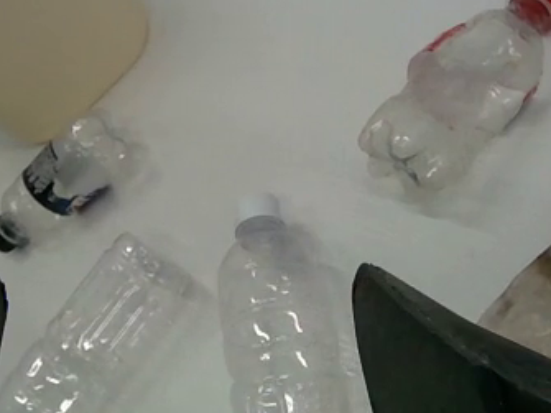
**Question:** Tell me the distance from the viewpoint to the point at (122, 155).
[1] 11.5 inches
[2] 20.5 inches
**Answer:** [2] 20.5 inches

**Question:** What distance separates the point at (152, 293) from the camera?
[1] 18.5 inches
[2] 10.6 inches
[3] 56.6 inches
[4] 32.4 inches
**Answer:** [1] 18.5 inches

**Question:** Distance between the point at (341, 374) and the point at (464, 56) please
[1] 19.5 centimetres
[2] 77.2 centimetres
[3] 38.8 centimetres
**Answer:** [1] 19.5 centimetres

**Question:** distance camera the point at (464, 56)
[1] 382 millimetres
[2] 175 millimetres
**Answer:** [1] 382 millimetres

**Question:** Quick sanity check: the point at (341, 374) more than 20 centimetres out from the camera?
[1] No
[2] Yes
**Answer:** [2] Yes

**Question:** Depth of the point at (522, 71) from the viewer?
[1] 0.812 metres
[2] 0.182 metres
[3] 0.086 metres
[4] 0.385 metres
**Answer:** [4] 0.385 metres

